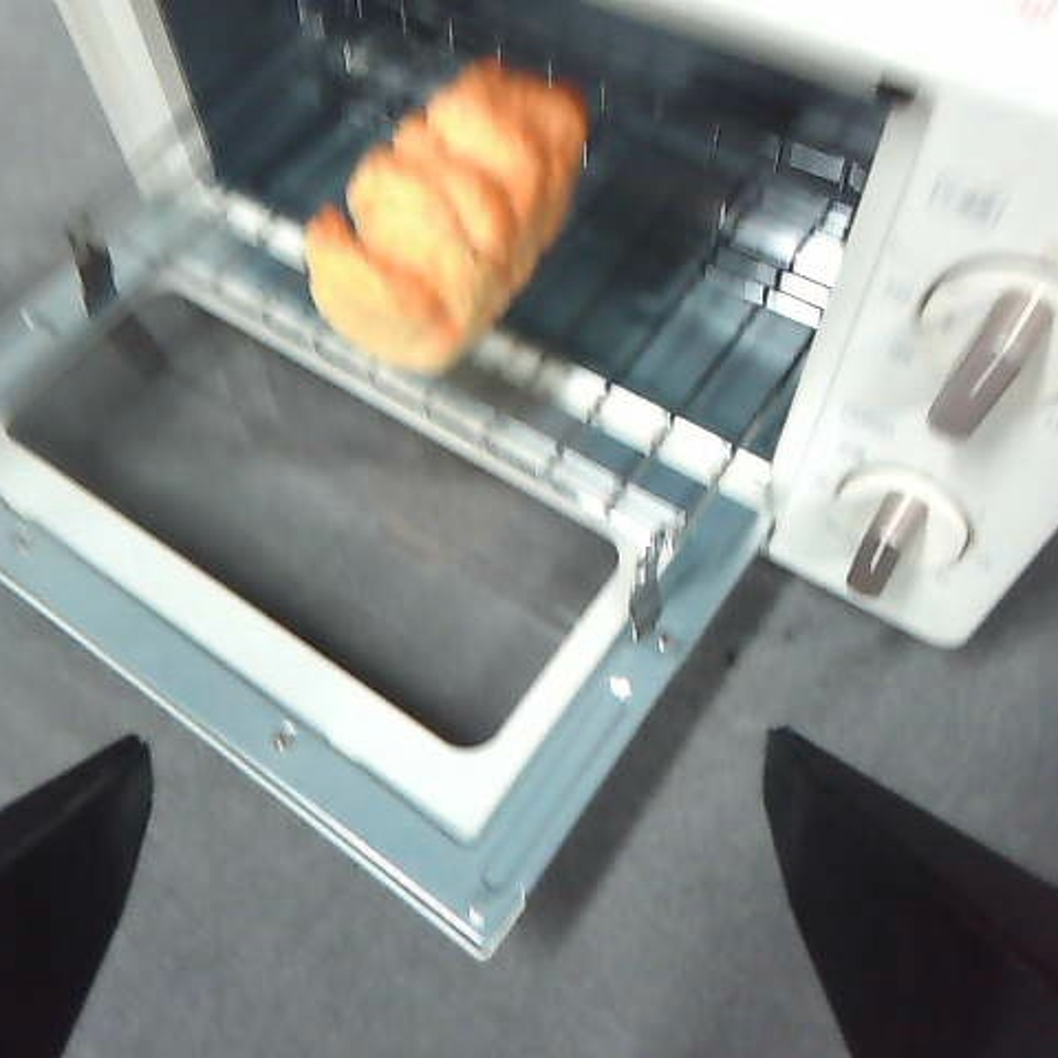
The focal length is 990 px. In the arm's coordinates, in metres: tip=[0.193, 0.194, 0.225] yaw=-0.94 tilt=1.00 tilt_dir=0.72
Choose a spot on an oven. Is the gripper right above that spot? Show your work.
Oven: at (823, 329)
Where the gripper would land: (549, 1039)
Gap right in the picture ~ 0.083 m
Gap up in the picture ~ 0.140 m
Picture right, in the arm's axes = (cos(yaw), sin(yaw)) = (cos(-0.94), sin(-0.94)) = (0.590, -0.808)
Picture up, in the arm's axes = (-sin(yaw), cos(yaw)) = (0.808, 0.590)
Move = gap right * picture right + gap up * picture up = 0.083 * (0.590, -0.808) + 0.140 * (0.808, 0.590) = (0.162, 0.016) m
Goal = tip + move = (0.193, 0.194) + (0.162, 0.016) = (0.355, 0.210) m
Length of the move = sqrt(0.162**2 + 0.016**2) = 0.163 m
Lined up (within 0.02 m)? 0.163 >= 0.02, so no
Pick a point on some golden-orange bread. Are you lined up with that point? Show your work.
Golden-orange bread: at (386, 309)
Where the gripper would land: (549, 1039)
Gap right in the picture ~ -0.033 m
Gap up in the picture ~ 0.180 m
Picture right, in the arm's axes = (cos(yaw), sin(yaw)) = (cos(-0.94), sin(-0.94)) = (0.590, -0.808)
Picture up, in the arm's axes = (-sin(yaw), cos(yaw)) = (0.808, 0.590)
Move = gap right * picture right + gap up * picture up = -0.033 * (0.590, -0.808) + 0.180 * (0.808, 0.590) = (0.126, 0.133) m
Goal = tip + move = (0.193, 0.194) + (0.126, 0.133) = (0.319, 0.327) m
Length of the move = sqrt(0.126**2 + 0.133**2) = 0.183 m
Lined up (within 0.02 m)? 0.183 >= 0.02, so no
